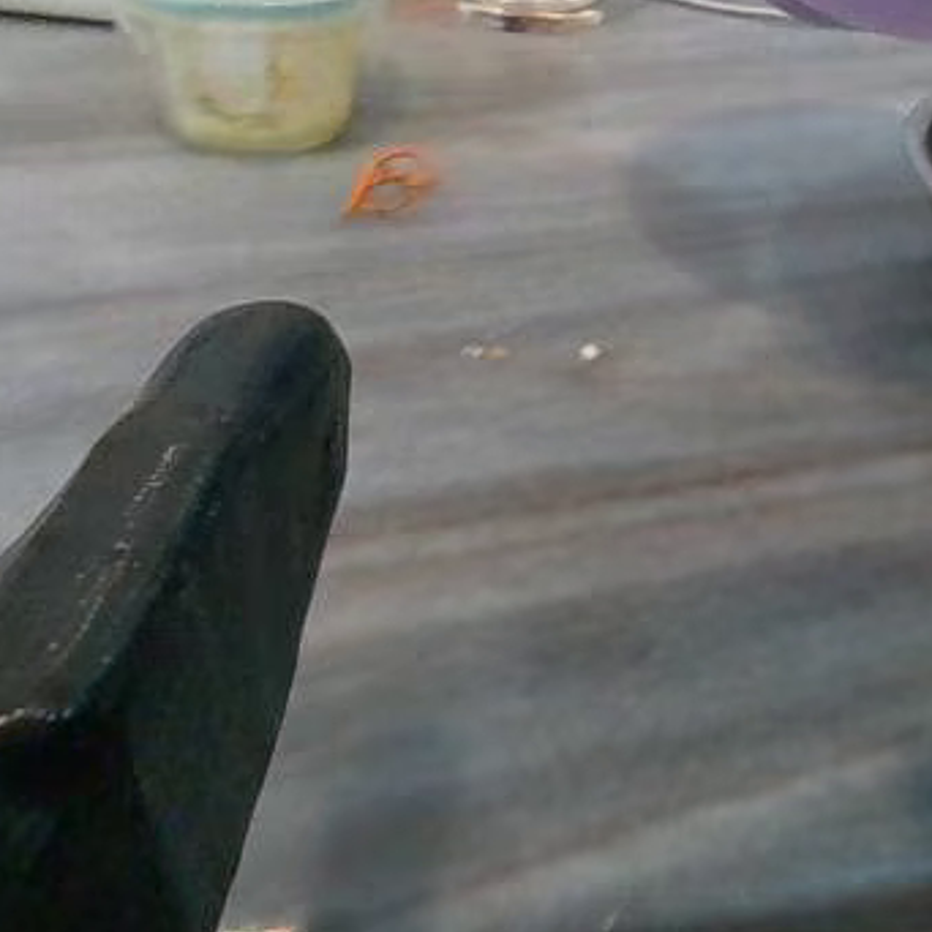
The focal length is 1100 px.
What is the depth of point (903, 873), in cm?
13.5
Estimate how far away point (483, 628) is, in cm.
16.2
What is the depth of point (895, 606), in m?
0.171
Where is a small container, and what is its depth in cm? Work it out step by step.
Location: (254, 9)
Edge pixels: (129, 35), (363, 35)
Apparent size = 363 - 129 = 234 px
True size ≈ 6.1 cm
Depth = focal length · true size / apparent size = 1100 · 6.1 / 234 = 28.7 cm
